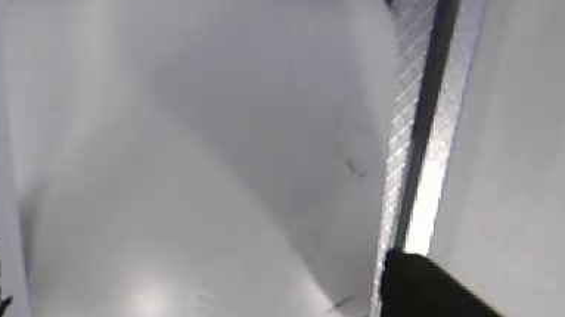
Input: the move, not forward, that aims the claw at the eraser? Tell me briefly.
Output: Roughly 0.002 m to the right and 0.016 m up.
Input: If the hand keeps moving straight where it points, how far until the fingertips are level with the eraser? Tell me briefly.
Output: 0.007 m.
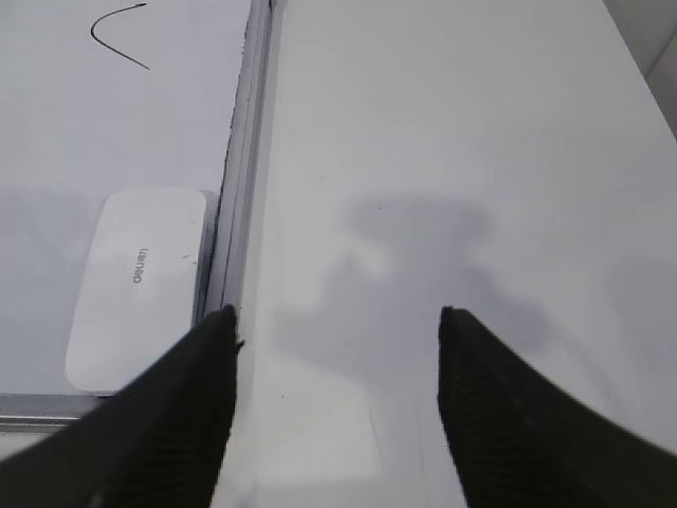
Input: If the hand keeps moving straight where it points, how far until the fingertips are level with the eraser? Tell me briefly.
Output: 0.154 m.
